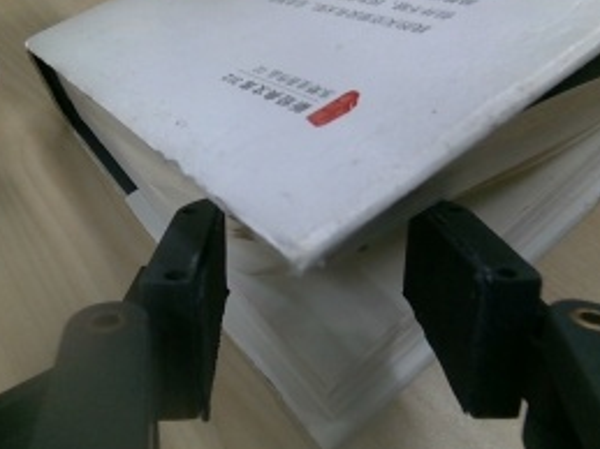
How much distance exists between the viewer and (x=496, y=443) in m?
0.125

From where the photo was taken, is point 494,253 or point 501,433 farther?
point 501,433

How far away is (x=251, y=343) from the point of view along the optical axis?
12.4cm

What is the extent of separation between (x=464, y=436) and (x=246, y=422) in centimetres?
5.3

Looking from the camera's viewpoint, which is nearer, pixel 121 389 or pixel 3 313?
pixel 121 389

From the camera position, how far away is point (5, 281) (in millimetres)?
152

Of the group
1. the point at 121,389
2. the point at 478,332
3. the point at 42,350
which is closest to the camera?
the point at 121,389

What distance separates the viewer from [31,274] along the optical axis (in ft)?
0.503

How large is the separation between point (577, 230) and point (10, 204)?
184 millimetres

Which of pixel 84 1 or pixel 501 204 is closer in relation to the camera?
pixel 501 204

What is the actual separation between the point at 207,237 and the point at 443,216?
0.133 ft

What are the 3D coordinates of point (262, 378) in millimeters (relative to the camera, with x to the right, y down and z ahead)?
(-9, 37, 123)

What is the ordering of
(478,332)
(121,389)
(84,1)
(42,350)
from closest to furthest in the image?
(121,389)
(478,332)
(42,350)
(84,1)

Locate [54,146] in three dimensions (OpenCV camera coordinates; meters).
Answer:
(-0.092, -0.029, 0.183)

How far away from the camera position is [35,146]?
18.3cm

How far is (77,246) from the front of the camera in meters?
0.158

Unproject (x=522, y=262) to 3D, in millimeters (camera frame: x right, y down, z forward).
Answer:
(32, 5, 74)

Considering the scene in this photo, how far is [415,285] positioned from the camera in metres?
0.095

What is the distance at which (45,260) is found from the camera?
156 mm

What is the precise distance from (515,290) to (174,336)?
0.152ft

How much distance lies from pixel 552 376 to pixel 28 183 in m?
0.171

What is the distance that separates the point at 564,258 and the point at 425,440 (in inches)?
2.64

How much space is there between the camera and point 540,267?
0.480ft
